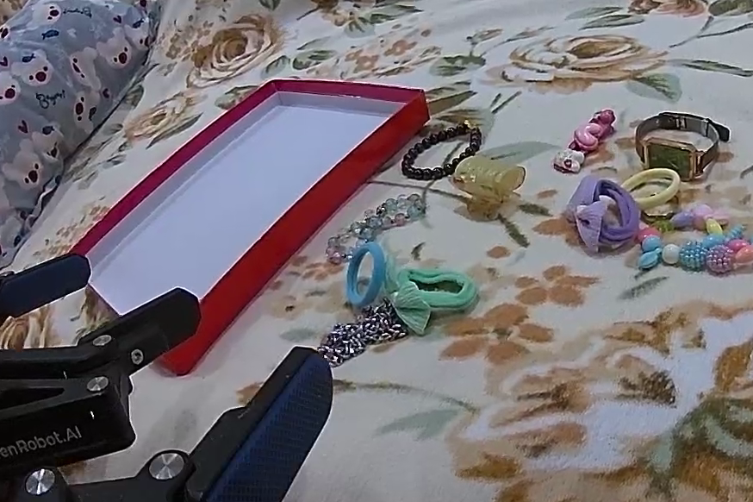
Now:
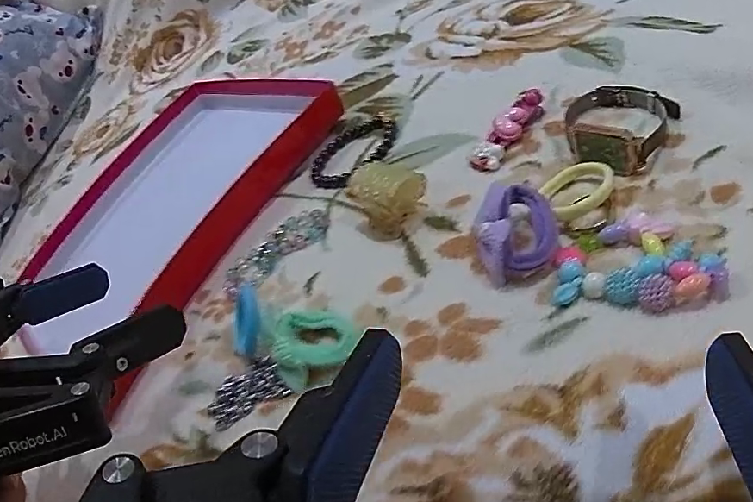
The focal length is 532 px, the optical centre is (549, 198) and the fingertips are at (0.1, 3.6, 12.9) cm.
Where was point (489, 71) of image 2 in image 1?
[563, 94]
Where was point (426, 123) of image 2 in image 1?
[507, 133]
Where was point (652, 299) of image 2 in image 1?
[717, 263]
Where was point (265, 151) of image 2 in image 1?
[360, 144]
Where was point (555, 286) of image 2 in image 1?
[639, 254]
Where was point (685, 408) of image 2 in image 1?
[748, 335]
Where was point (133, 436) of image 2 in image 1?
[231, 373]
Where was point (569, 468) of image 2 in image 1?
[665, 374]
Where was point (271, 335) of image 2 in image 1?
[395, 283]
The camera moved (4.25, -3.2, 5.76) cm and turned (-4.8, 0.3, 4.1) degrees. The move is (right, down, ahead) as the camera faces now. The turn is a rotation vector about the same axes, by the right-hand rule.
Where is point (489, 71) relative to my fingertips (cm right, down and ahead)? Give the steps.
Match in image 1: (563, 94)
Lens distortion: small
Without the rotation = (563, 94) rotated by (4.8, -0.3, -4.1) degrees = (551, 46)
Shift in x = 551 − 489 = 62 px
Pixels from centre = 551 − 549 = 2 px
Depth = (focal length × move right − pixels from centre × move ahead) ÷ shift = (532 × 4.25 − 2 × 5.76) ÷ 62 = (2261 − 11.52) ÷ 62 = 2249.48 ÷ 62 = 36.3 cm
Right of the camera ≈ -4.2 cm
Down from the camera ≈ -8.9 cm
Offset = (right, down, depth) − fingertips = (-4.2, -8.9, 36.3) − (0.1, 3.6, 12.9) = (-4.3, -12.5, 23.4) cm
Between the fingers? no
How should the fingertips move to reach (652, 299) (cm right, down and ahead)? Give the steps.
Match in image 1: (717, 263)
Lens distortion: small
Without the rotation = (717, 263) rotated by (4.8, -0.3, -4.1) degrees = (716, 206)
Shift in y = 206 − 299 = -93 px
Pixels from centre = 206 − 198 = 8 px
Depth = (focal length × move down − pixels from centre × move ahead) ÷ shift = (532 × (-3.2) − 8 × 5.76) ÷ (-93) = (-1702.4 − 46.08) ÷ (-93) = -1748.48 ÷ (-93) = 18.8 cm
Right of the camera = (x − centre x) × depth ÷ focal length = (652 − 549) × 18.8 ÷ 532 = 3.6 cm
Down from the camera = (y − centre y) × depth ÷ focal length = (299 − 198) × 18.8 ÷ 532 = 3.6 cm
Offset = (right, down, depth) − fingertips = (3.6, 3.6, 18.8) − (0.1, 3.6, 12.9) = (3.5, 0.0, 5.9) cm
Between the fingers? no
